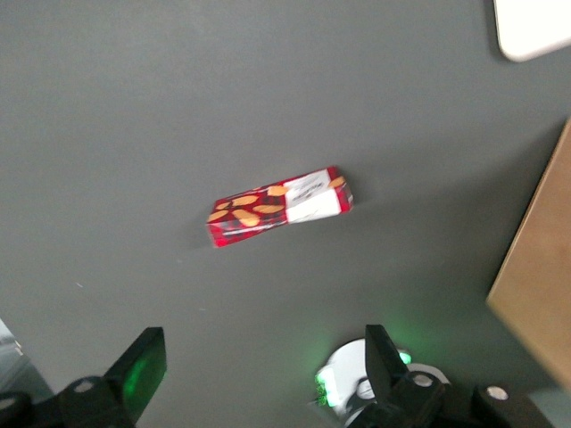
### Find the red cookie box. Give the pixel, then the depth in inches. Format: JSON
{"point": [278, 206], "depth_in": 20.4}

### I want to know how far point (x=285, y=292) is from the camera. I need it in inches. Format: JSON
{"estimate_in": 26.4}

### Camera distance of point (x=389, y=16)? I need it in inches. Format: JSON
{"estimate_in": 19.4}

